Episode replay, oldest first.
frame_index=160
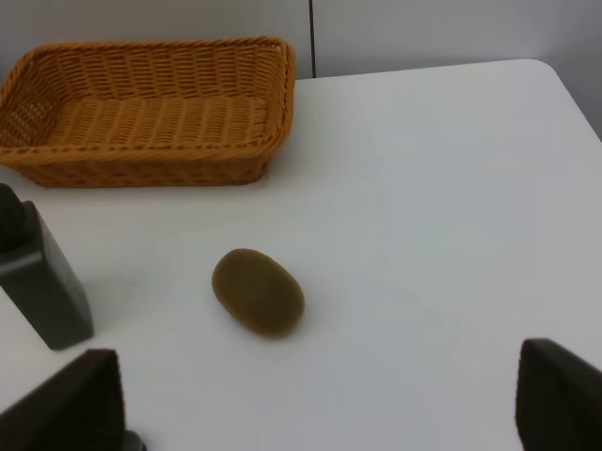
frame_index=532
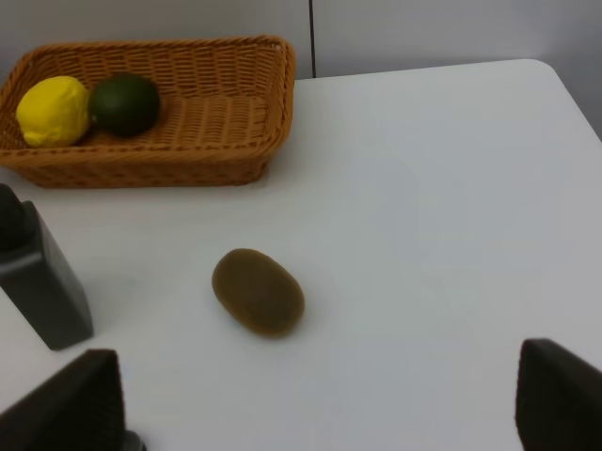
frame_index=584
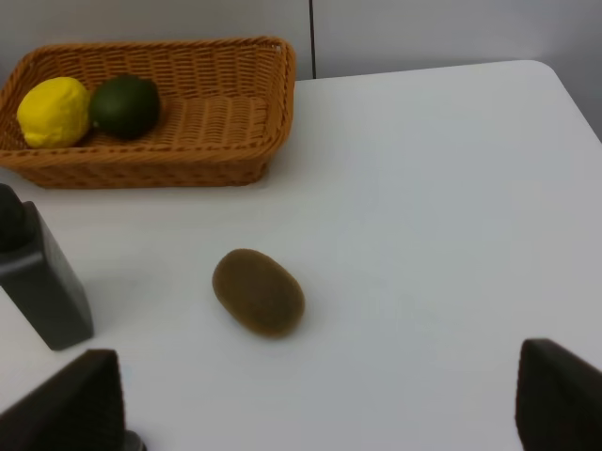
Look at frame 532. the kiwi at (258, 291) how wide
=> 5.4 centimeters
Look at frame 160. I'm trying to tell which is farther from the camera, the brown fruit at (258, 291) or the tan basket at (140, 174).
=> the tan basket
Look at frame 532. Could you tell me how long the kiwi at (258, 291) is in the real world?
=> 8.2 centimeters
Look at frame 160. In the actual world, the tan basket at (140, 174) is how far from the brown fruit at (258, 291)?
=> 19.8 centimeters
